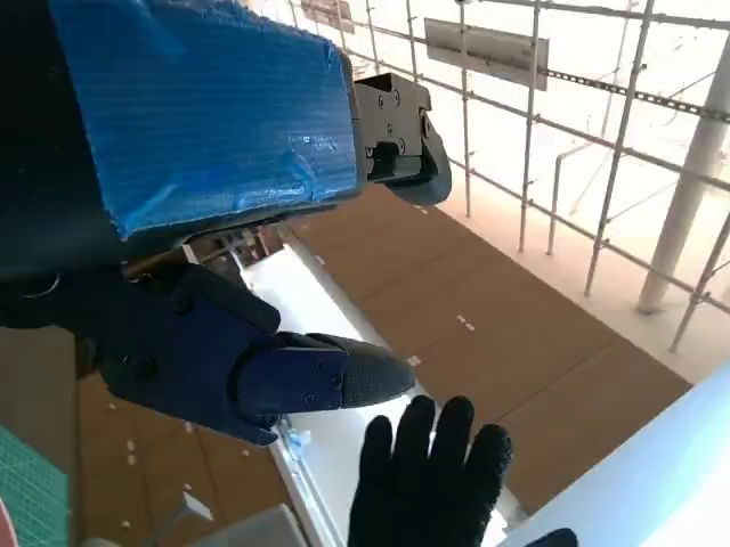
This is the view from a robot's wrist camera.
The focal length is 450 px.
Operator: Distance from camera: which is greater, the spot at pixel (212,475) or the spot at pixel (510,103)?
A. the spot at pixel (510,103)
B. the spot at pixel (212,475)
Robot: A
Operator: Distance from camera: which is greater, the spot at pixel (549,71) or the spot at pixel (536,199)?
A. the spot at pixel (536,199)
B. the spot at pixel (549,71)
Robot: A
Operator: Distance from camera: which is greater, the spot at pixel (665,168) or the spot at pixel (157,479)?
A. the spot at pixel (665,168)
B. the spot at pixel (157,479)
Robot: A
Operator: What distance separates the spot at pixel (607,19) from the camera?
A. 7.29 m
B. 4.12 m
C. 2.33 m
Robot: C
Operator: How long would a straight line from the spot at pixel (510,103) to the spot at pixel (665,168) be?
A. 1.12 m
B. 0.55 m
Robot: A
